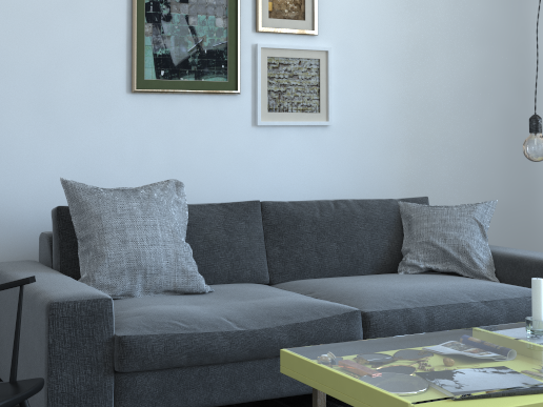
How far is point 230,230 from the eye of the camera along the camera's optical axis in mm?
4096

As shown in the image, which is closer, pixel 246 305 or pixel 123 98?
pixel 246 305

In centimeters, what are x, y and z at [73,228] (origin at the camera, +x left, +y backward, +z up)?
(81, -378, -10)

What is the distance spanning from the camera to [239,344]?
10.7ft

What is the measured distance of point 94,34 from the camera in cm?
416

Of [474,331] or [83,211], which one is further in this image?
[474,331]

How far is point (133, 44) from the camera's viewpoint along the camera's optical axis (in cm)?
423

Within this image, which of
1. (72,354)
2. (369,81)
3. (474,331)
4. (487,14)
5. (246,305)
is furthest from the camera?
(474,331)

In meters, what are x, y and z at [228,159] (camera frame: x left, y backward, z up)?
(0.21, -4.52, 0.22)

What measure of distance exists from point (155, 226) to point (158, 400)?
74cm

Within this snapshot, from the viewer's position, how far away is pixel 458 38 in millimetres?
5143

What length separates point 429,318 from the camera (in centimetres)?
364

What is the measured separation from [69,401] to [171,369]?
1.17 ft

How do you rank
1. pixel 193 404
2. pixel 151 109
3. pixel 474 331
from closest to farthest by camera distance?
pixel 193 404
pixel 151 109
pixel 474 331

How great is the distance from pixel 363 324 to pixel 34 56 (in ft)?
6.04

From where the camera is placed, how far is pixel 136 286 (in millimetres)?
3577

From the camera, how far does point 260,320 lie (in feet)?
11.1

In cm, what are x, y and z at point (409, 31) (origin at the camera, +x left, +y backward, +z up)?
(-75, -499, 94)

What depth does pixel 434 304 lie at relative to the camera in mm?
3687

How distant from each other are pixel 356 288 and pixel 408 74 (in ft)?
5.23

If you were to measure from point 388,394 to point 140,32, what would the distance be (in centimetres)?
253

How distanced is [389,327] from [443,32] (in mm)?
2147

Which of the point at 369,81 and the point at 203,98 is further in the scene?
the point at 369,81
